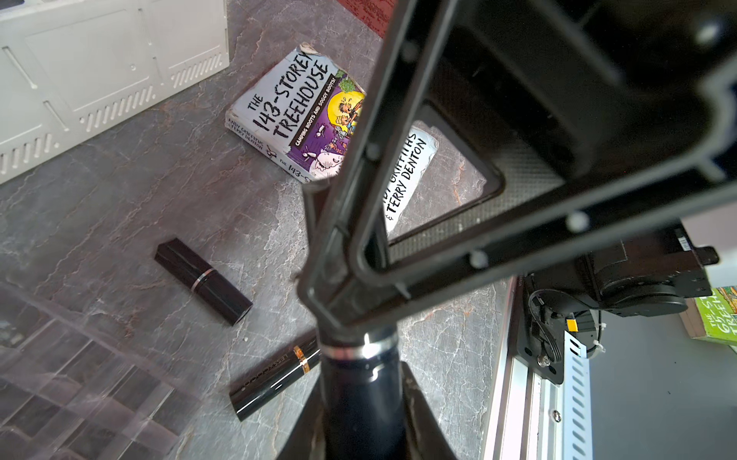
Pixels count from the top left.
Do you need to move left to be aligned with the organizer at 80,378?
yes
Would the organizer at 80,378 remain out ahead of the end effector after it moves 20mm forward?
yes
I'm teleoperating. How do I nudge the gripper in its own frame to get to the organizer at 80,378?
left: 174mm, down: 59mm, forward: 39mm
